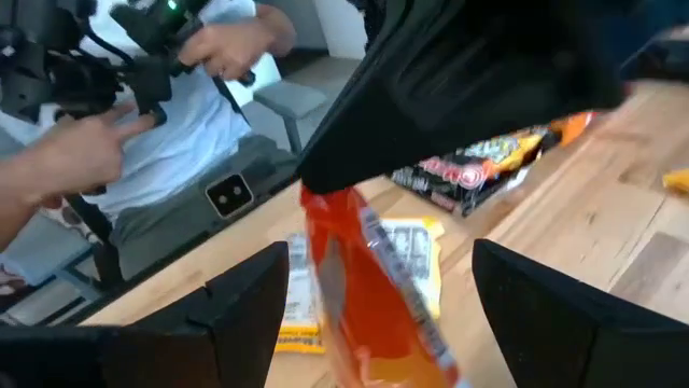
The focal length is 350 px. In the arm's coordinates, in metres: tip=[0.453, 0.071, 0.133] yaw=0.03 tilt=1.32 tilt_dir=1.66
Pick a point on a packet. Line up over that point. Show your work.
Packet: at (415, 233)
Going straight down, the gripper lands: below the picture
Offset right in the picture ≈ 0.013 m
Offset up in the picture ≈ 0.131 m
Picture right, in the arm's axes = (cos(yaw), sin(yaw)) = (cos(0.03), sin(0.03)) = (1.000, 0.030)
Picture up, in the arm's axes = (-sin(yaw), cos(yaw)) = (-0.030, 1.000)
Move = offset right × picture right + offset up × picture up = 0.013 × (1.000, 0.030) + 0.131 × (-0.030, 1.000) = (0.009, 0.131) m
New position = tip + move = (0.453, 0.071) + (0.009, 0.131) = (0.462, 0.202) m
Distance to move = √(0.009² + 0.131²) = 0.131 m
Lined up before the move (within 0.02 m)? 0.131 ≥ 0.02, so no
